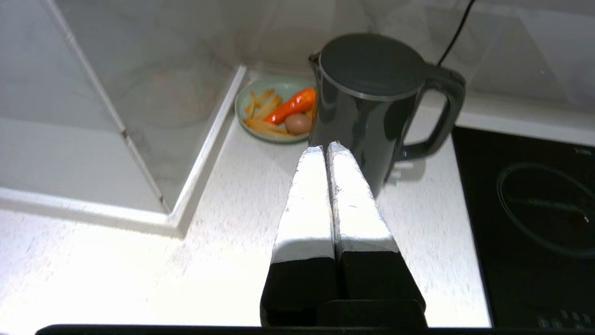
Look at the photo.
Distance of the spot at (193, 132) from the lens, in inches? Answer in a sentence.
The estimated depth of the spot at (193, 132) from the camera is 19.0 inches.

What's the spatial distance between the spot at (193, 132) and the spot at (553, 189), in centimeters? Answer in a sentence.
In the real scene, the spot at (193, 132) and the spot at (553, 189) are separated by 65.6 centimeters, point to point.

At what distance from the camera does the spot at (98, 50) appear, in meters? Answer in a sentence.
Relative to the camera, the spot at (98, 50) sits at a depth of 0.254 meters.

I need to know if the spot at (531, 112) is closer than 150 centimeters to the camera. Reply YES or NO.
YES

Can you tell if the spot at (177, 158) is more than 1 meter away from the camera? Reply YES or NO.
NO

